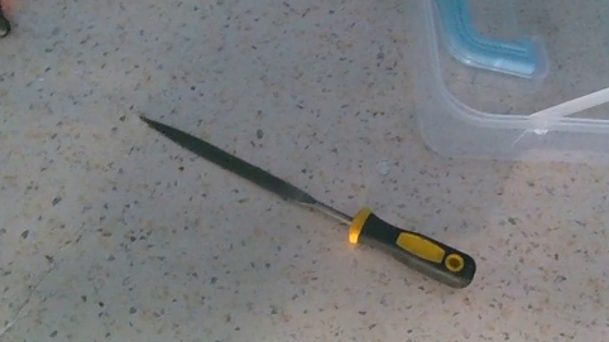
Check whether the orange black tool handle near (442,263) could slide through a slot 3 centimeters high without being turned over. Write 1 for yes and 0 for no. 1
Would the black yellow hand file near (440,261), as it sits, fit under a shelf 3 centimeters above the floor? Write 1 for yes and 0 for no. 1
